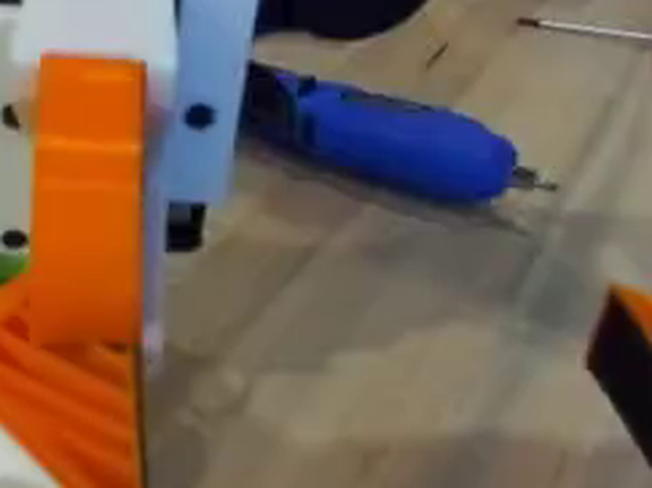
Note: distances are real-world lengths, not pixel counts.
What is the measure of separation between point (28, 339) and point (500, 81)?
555 millimetres

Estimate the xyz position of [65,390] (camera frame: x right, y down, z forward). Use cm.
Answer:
(-4.2, 2.4, 15.4)

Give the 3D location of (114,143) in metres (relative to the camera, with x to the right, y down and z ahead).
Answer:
(-0.036, -0.017, 0.162)

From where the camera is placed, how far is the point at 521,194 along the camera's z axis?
56.7cm

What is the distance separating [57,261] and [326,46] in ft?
1.824

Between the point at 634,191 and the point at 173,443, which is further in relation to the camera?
the point at 634,191

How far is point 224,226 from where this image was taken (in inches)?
19.61

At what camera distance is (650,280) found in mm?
517

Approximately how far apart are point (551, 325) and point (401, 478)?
12.8 cm

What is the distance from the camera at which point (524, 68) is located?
70.4cm

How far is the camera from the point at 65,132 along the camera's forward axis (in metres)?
0.162

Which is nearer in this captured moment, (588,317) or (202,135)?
(202,135)

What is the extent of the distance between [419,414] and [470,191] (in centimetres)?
15.3

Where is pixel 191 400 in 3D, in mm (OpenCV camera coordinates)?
(-55, 64, 395)

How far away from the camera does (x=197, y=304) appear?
1.460 ft

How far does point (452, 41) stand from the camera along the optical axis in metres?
0.724

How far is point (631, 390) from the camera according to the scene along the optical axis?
207 millimetres

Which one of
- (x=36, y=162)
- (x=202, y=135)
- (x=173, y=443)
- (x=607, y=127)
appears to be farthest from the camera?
(x=607, y=127)

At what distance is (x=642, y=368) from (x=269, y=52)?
20.08 inches

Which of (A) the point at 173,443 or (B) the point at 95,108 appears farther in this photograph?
(A) the point at 173,443

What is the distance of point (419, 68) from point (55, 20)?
0.516 meters

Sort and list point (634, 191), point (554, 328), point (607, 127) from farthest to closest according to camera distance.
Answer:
1. point (607, 127)
2. point (634, 191)
3. point (554, 328)

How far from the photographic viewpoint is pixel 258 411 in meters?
0.396
